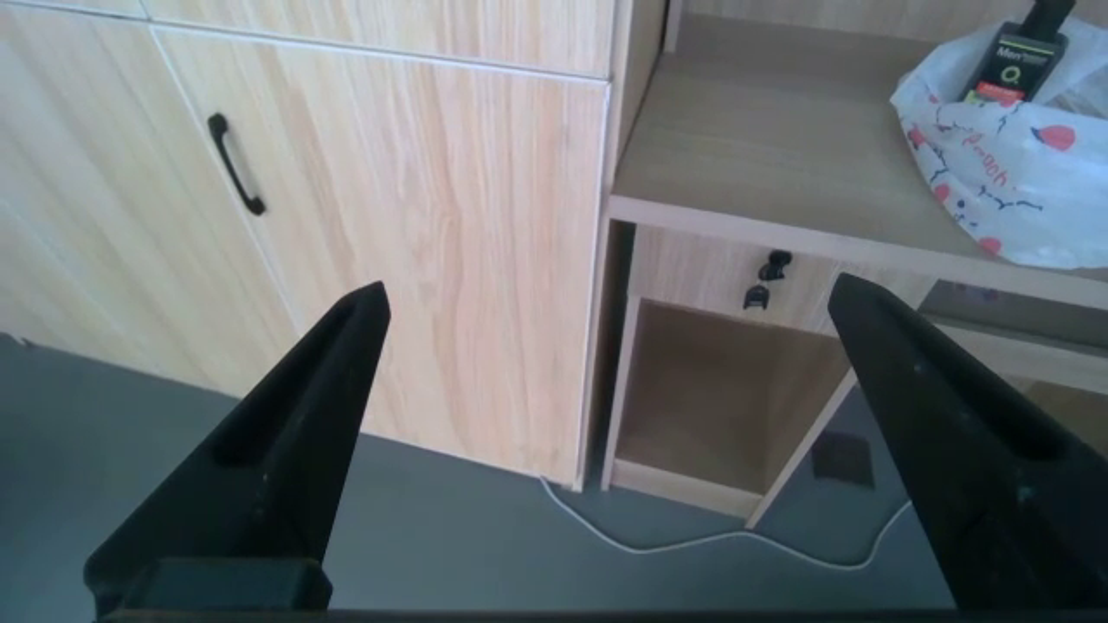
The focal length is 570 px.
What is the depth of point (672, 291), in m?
0.628
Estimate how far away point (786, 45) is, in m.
0.743
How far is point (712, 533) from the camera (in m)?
1.042
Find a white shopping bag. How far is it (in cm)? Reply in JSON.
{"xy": [1015, 156], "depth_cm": 45.9}
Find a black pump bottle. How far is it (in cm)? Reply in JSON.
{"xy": [1022, 63], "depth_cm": 56.4}
